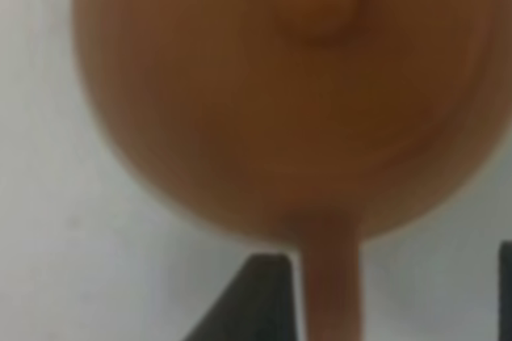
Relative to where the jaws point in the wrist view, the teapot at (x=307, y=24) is 0.6 inches up.
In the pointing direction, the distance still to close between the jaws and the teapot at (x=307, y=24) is 3.0 inches.
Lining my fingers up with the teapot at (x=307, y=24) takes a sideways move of 0.5 inches left.
